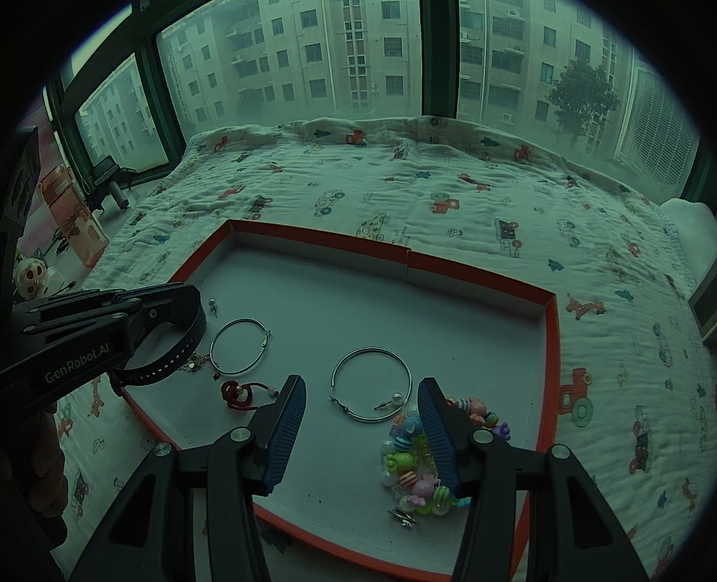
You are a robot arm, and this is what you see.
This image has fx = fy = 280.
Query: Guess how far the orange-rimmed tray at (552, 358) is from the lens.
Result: 14.5 centimetres
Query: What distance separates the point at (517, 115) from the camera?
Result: 32.3 centimetres
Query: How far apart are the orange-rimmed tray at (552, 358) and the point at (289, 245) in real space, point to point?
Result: 23.1 centimetres
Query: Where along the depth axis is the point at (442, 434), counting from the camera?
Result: 8.2 centimetres
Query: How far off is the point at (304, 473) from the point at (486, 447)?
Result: 11.2 centimetres
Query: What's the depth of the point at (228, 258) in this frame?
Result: 25.6 centimetres
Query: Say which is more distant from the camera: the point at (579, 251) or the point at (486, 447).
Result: the point at (579, 251)
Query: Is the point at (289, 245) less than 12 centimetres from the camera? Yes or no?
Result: no
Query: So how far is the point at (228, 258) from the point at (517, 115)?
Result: 49.5 centimetres
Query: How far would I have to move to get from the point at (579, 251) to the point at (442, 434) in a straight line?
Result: 28.5 centimetres
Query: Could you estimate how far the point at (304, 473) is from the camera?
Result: 13.8 centimetres
